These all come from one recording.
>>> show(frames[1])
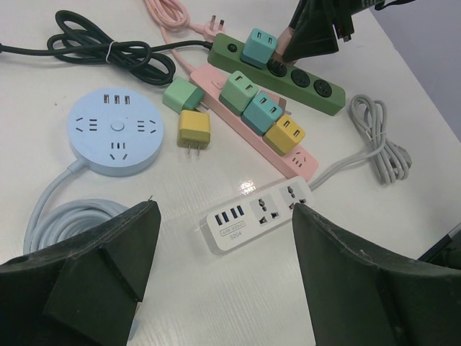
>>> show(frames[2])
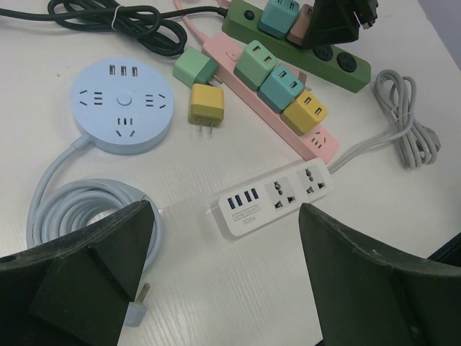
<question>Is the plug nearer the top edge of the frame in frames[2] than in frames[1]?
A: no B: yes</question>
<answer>B</answer>
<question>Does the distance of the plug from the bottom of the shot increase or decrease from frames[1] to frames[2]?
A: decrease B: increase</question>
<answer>B</answer>
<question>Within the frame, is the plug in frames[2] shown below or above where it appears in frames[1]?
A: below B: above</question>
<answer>B</answer>
